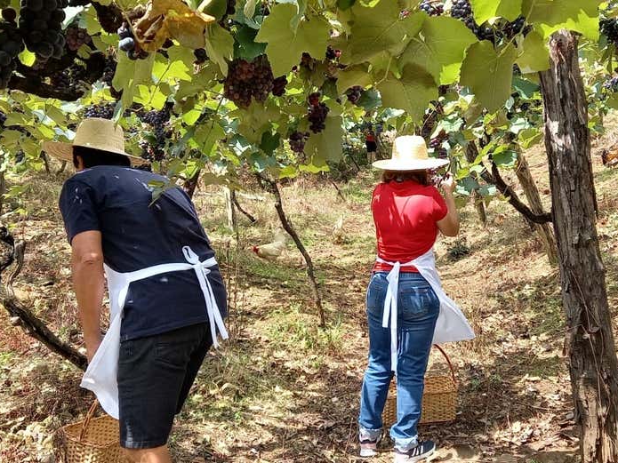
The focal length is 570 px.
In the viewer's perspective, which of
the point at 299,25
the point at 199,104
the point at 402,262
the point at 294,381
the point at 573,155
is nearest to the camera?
the point at 299,25

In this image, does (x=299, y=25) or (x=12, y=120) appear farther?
(x=12, y=120)

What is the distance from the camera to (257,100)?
56.9 inches

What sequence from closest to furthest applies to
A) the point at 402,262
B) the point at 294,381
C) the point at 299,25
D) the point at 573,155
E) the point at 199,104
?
the point at 299,25 < the point at 199,104 < the point at 573,155 < the point at 402,262 < the point at 294,381

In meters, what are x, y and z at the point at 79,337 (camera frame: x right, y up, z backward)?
(-1.94, -0.89, -4.78)

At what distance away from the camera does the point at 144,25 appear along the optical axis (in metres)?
0.94

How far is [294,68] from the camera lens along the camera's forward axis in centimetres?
155

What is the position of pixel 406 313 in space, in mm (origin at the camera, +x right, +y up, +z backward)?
(492, -412, -2845)

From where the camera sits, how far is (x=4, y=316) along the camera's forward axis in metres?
4.97

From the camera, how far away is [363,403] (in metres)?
3.08

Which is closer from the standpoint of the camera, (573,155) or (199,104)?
(199,104)

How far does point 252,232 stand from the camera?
9.59 meters

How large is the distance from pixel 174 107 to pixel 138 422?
1.09m

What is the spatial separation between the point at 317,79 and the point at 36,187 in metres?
9.56

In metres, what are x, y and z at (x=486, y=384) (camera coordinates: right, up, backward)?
(1.22, -1.05, -3.89)

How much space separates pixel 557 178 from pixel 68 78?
196cm

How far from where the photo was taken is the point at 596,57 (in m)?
3.23

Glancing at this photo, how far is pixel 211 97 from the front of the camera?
7.15ft

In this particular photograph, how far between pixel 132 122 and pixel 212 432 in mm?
2199

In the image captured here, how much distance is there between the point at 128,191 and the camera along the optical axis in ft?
6.68

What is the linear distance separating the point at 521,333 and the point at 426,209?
8.24 feet

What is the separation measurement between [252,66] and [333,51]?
0.21 meters

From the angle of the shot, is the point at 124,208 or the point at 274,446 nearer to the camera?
the point at 124,208
